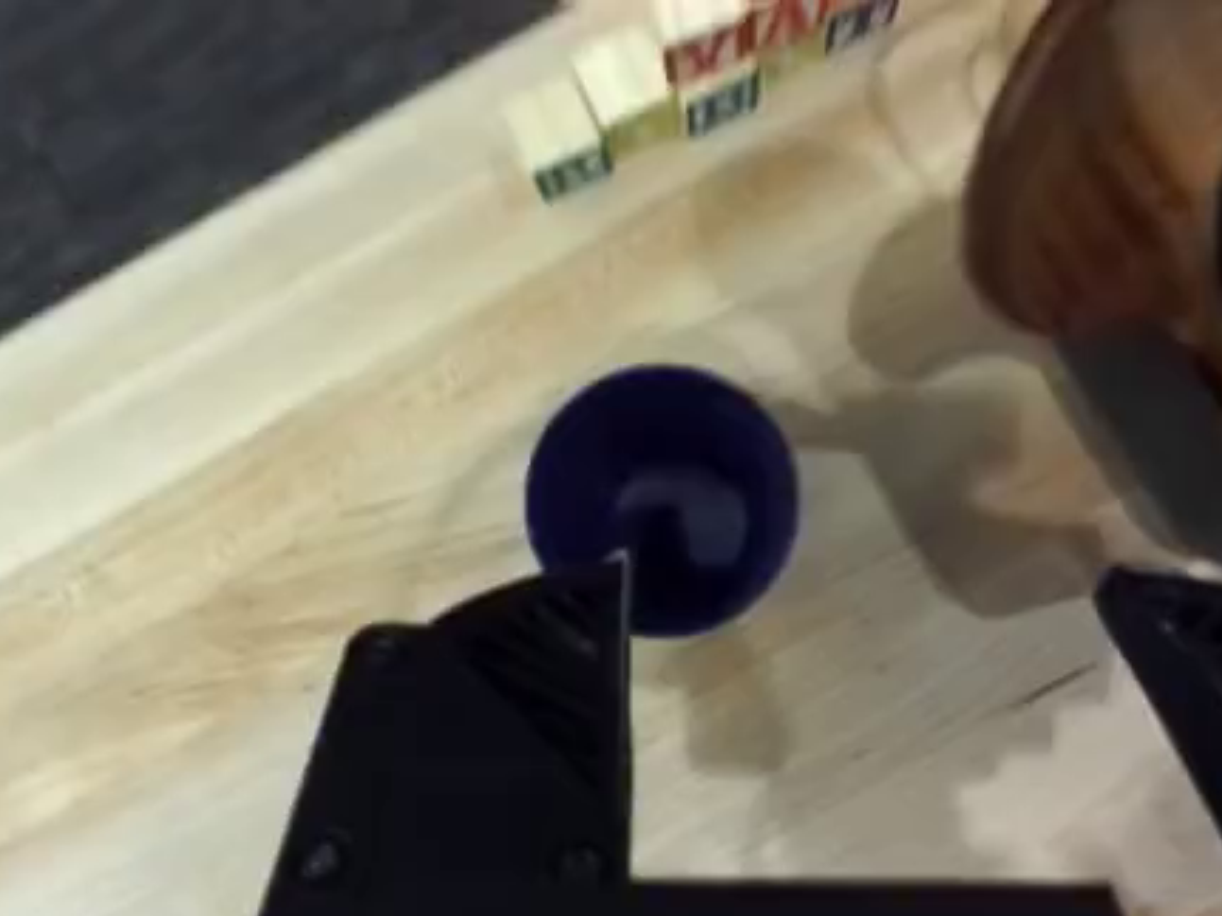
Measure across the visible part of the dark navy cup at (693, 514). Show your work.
True size ≈ 7.9 cm
Endpoints: (552, 416), (778, 573)
Apparent size = √((778 - 552)² + (573 - 416)²) = 275 px
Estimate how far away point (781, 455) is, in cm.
28.7
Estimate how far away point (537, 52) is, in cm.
40.2
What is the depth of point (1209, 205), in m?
0.208
